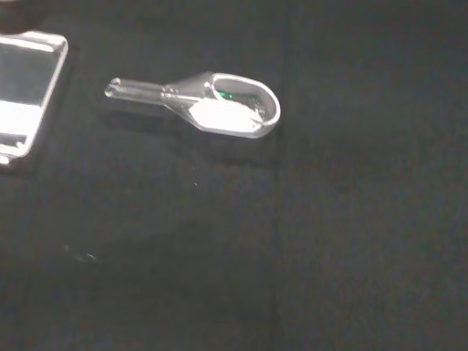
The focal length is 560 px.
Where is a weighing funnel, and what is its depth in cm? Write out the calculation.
Location: (217, 104)
Edge pixels: (106, 87), (280, 112)
Size in the image = sqrt((280 - 106)^2 + (112 - 87)^2) = 176 px
Actual size ≈ 11.1 cm
Depth = focal length * actual size / size in the image = 560 * 11.1 / 176 = 35.3 cm
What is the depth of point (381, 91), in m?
0.38
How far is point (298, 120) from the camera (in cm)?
36.0
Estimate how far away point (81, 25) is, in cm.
38.3
